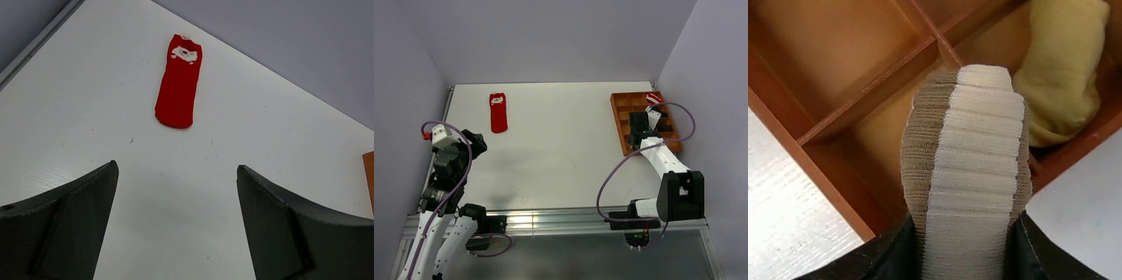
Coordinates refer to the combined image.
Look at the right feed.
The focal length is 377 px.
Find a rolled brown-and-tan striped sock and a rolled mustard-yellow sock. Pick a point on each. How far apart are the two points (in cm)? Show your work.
Rolled brown-and-tan striped sock: at (967, 230), depth ≈ 11.9 cm
Rolled mustard-yellow sock: at (1064, 63), depth ≈ 18.8 cm
Offset in the image plane ≈ 8.6 cm
Depth offset = 18.8 - 11.9 = 6.9 cm
Straight-line distance = sqrt(offset in the image plane^2 + depth offset^2) = sqrt(8.6^2 + 6.9^2) = 11.0 cm
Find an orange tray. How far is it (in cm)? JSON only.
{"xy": [762, 76], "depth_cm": 19.6}
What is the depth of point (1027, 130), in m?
0.128
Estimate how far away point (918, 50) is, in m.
0.181
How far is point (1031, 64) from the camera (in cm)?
20.1
